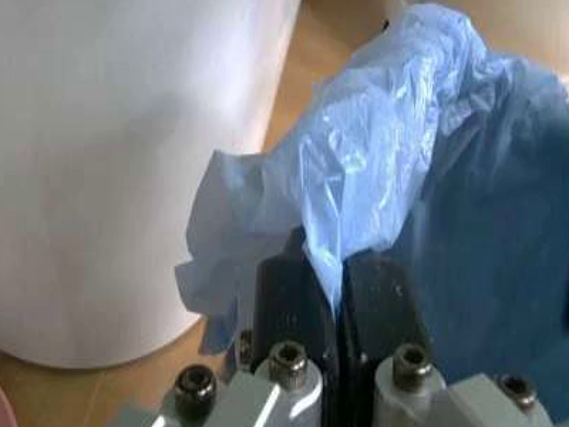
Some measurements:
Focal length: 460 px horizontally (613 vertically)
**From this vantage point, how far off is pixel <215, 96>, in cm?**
31.9 centimeters.

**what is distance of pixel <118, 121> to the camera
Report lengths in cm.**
29.5 centimeters.

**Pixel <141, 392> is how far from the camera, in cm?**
44.3 centimeters.

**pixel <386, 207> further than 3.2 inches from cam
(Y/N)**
Y.

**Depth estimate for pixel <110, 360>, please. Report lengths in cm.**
44.2 centimeters.

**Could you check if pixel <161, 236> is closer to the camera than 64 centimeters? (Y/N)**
Y.

